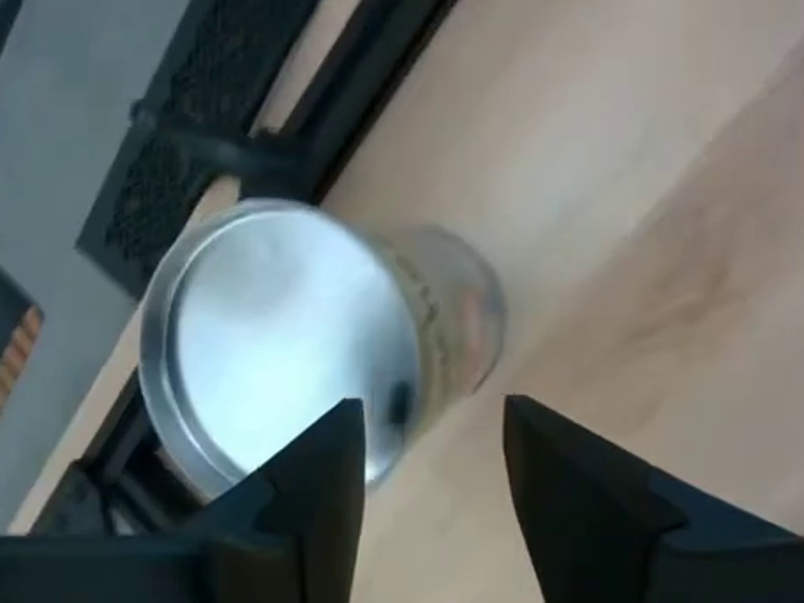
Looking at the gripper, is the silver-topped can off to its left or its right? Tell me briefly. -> Left, I think.
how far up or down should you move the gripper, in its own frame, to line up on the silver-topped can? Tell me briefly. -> Offset is 11 mm up.
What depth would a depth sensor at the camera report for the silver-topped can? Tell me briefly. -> Roughly 139 mm from the viewpoint.
